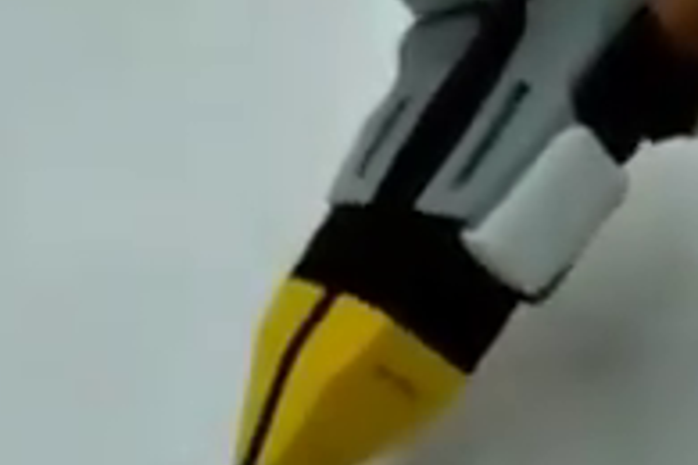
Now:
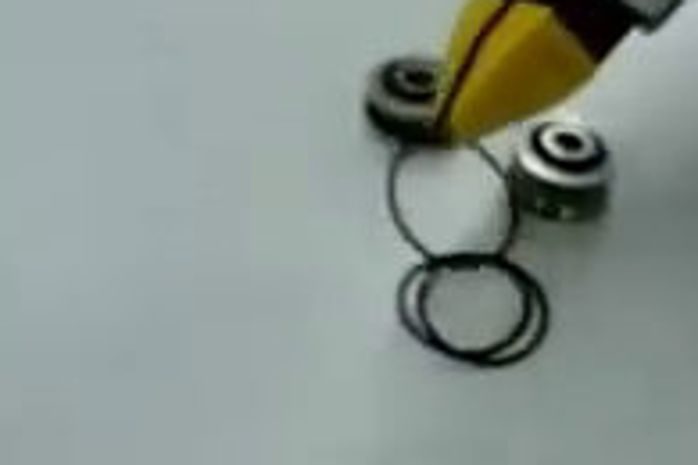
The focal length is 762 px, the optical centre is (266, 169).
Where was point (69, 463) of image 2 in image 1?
out of view
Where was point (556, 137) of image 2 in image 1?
out of view
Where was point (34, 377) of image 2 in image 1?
out of view
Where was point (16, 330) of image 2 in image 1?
out of view
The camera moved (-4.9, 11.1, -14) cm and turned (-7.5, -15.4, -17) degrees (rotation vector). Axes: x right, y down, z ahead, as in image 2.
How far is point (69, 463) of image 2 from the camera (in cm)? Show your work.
Match in image 1: out of view, so can't triangulate
Estimated depth ≈ 20.5 cm
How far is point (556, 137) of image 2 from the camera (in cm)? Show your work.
Match in image 1: out of view, so can't triangulate
Estimated depth ≈ 27.1 cm
